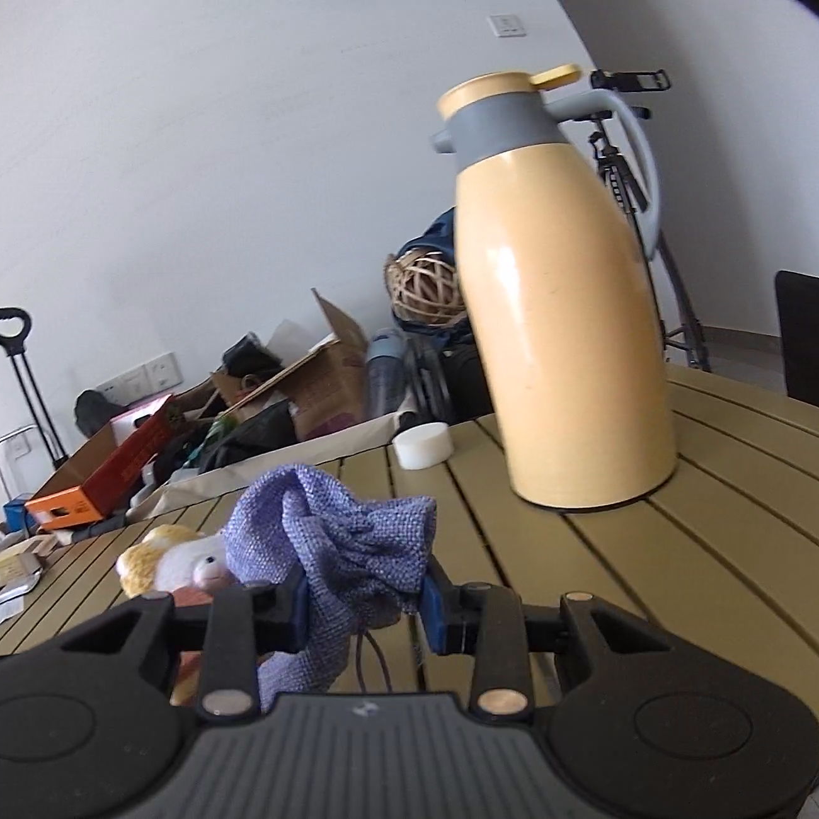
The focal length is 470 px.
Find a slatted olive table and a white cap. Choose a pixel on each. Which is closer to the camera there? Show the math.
Slatted olive table: pixel (681, 567), depth: about 21.6 cm
White cap: pixel (423, 445), depth: about 49.1 cm
Comparison: 21.6 < 49.1
Answer: slatted olive table
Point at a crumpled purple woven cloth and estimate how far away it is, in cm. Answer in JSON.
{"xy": [341, 549], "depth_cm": 12.9}
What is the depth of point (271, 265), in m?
1.095
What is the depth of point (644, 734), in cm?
4.4
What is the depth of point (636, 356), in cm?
26.9
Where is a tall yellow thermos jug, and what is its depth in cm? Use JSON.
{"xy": [562, 328], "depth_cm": 27.0}
